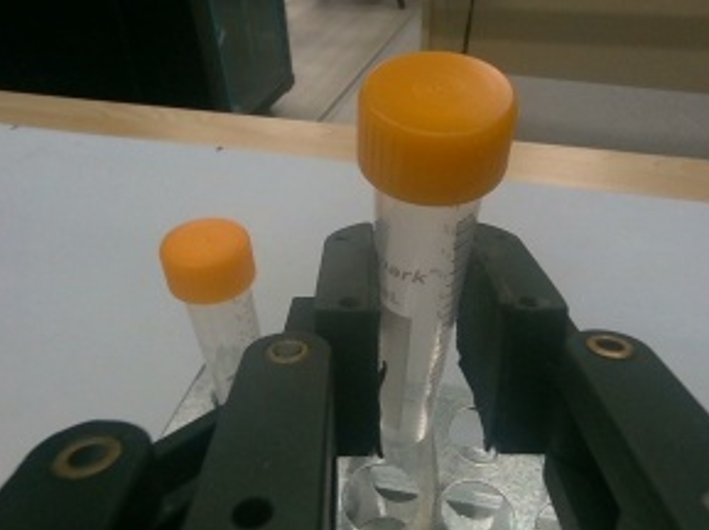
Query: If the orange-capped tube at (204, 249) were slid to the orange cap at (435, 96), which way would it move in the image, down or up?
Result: up
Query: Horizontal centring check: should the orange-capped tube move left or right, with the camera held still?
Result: right
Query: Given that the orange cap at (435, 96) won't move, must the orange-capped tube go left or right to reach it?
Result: right
